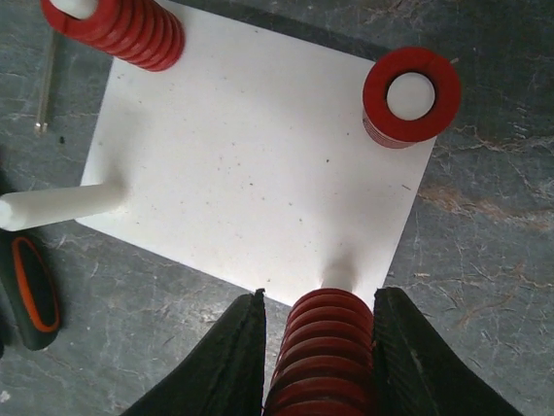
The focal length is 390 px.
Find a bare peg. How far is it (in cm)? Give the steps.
Position in the image: (58, 204)
Edges: (60, 188), (65, 220)
Size in pixels = sqrt((65 - 60)^2 + (220 - 188)^2) = 32 px
Physical size: about 1.3 cm
Depth = focal length * physical size / size in pixels = 390 * 1.3 / 32 = 15.8 cm
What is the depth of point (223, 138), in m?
0.183
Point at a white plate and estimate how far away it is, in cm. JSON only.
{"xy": [253, 154], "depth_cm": 18.1}
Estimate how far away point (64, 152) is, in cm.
21.3
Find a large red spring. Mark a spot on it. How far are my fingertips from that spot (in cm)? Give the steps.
Where the fingertips would meet: at (309, 321), depth: about 9.6 cm
Large red spring: at (321, 358), depth: about 9.1 cm
Forward = object depth - fingertip depth = 9.1 - 9.6 = -0.5 cm
Right of the fingertips: about 0.3 cm
Down from the fingertips: about 0.7 cm
Straight-line distance = sqrt(forward^2 + right^2 + down^2) = sqrt((-0.5)^2 + 0.3^2 + 0.7^2) = 0.9 cm
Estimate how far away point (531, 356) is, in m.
0.185
